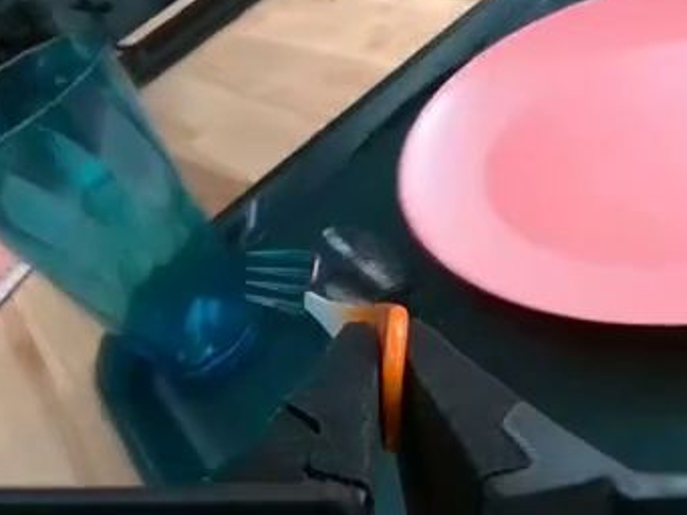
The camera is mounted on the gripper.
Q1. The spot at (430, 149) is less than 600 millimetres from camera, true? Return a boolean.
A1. True

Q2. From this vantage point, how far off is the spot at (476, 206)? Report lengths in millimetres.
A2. 325 millimetres.

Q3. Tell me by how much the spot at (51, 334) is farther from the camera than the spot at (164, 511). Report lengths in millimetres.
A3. 386 millimetres.

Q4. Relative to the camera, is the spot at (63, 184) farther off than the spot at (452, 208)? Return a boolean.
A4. False

